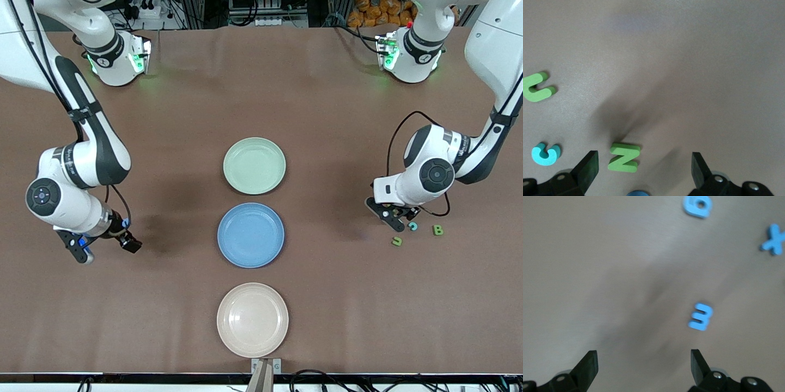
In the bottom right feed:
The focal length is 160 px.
Q1. What is the full left/right, up/down, forward/back move of the jaws toward the blue round letter near x=697, y=204? A rough figure will do. Write numbers in words.
A1. Seven centimetres to the right, seventeen centimetres up and six centimetres forward.

